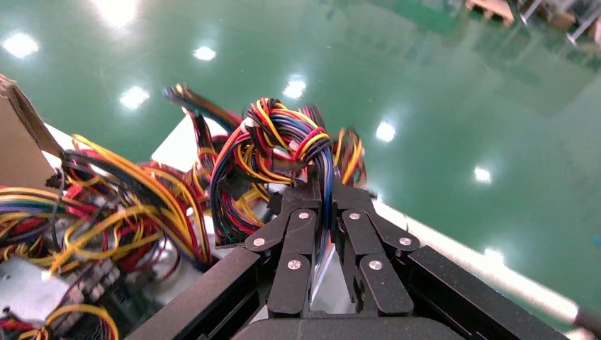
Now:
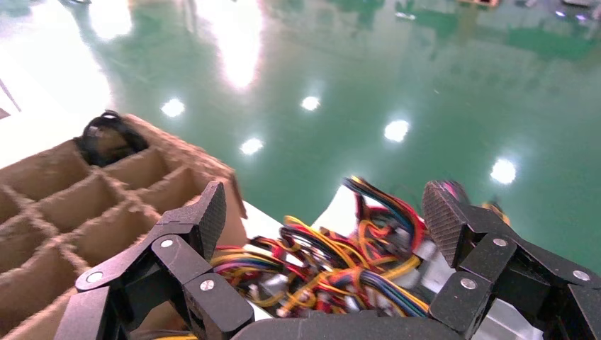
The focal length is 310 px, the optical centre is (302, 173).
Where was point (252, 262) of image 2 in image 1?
[20, 205]
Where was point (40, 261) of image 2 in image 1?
out of view
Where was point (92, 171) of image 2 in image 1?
out of view
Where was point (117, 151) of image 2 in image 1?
out of view
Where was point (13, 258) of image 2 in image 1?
out of view
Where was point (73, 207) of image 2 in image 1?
out of view
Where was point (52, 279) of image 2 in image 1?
out of view
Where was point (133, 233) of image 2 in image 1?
out of view
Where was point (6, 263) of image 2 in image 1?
out of view
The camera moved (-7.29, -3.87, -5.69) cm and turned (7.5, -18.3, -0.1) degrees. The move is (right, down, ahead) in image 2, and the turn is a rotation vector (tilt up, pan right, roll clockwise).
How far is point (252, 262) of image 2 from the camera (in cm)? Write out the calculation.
Same point in image 1: (20, 205)
Lens distortion: small
Corrected for the turn = (20, 205) rotated by (-7.5, 18.3, 0.1) degrees = (161, 236)
Disparity in x = 161 - 252 = -91 px
Pixels from centre = 161 - 302 = -141 px
Depth = (focal length * move right - pixels from centre * move ahead) / disparity = (310 * (-7.29) - (-141) * (-5.69)) / (-91) = (-2259.9 - 802.29) / (-91) = -3062.19 / (-91) = 33.7 cm
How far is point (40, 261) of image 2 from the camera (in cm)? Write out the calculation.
Same point in image 1: out of view, so can't triangulate
Estimated depth: about 34.3 cm
